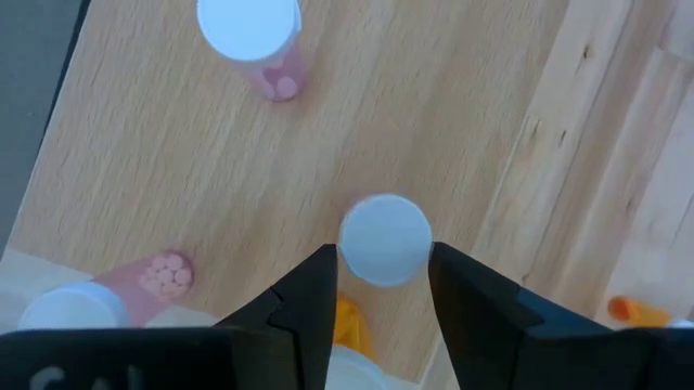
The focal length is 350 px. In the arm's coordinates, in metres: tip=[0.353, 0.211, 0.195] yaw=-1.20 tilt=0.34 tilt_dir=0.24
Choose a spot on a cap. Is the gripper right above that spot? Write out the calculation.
Cap: pixel (386, 238)
Where the gripper would land: (383, 259)
Gap right in the picture ≈ 0.000 m
Gap up in the picture ≈ 0.009 m
Picture right, in the arm's axes = (cos(yaw), sin(yaw)) = (cos(-1.20), sin(-1.20)) = (0.362, -0.932)
Picture up, in the arm's axes = (-sin(yaw), cos(yaw)) = (0.932, 0.362)
Move = gap right × picture right + gap up × picture up = 0.000 × (0.362, -0.932) + 0.009 × (0.932, 0.362) = (0.008, 0.003) m
New position = tip + move = (0.353, 0.211) + (0.008, 0.003) = (0.361, 0.214) m
Distance to move = √(0.008² + 0.003²) = 0.009 m
Lined up (within 0.02 m)? 0.009 < 0.02, so yes
